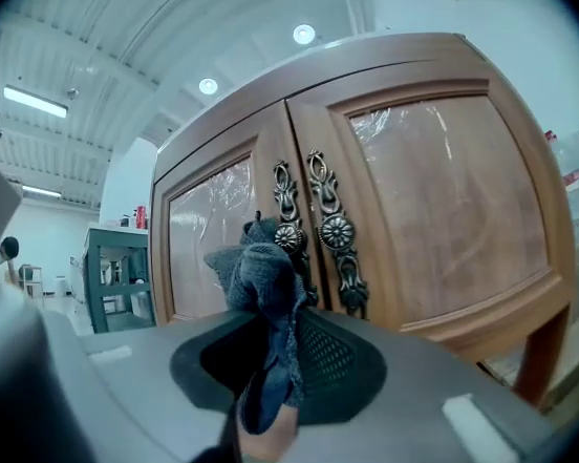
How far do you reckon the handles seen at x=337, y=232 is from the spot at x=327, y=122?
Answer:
They're about 0.103 metres apart.
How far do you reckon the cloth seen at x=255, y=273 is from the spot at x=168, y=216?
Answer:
They're about 0.224 metres apart.
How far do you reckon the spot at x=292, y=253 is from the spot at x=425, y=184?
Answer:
They're about 0.118 metres apart.
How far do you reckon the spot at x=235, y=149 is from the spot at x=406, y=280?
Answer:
They're about 0.214 metres apart.
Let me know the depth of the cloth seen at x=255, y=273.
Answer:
Approximately 0.094 metres.
